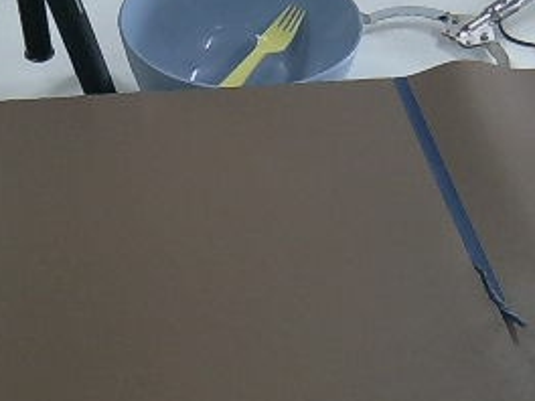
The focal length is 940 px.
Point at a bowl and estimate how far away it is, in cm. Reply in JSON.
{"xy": [193, 19], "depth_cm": 81.3}
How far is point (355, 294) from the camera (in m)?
0.551
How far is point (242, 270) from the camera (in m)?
0.561
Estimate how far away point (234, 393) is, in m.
0.502
